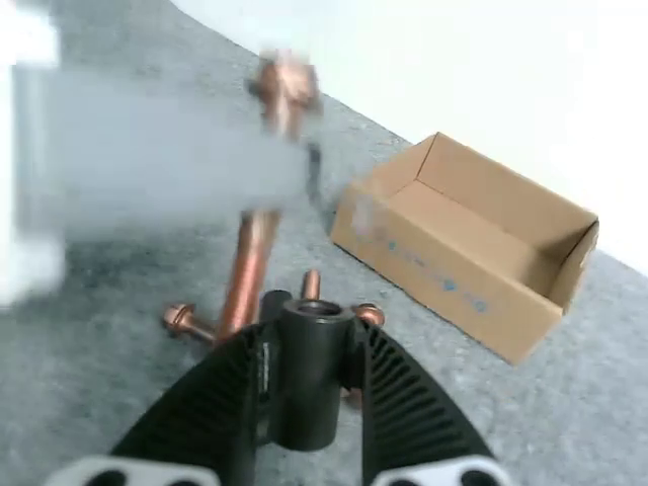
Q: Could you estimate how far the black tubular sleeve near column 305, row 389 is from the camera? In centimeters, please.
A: 11.8 cm
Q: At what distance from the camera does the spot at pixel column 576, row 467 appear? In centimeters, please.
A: 24.1 cm
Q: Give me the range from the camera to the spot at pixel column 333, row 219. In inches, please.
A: 13.8 in
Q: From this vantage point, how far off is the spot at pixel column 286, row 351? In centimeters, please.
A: 11.9 cm
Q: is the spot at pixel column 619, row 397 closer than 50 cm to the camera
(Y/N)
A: Y
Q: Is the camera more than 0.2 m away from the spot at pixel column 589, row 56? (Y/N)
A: Y
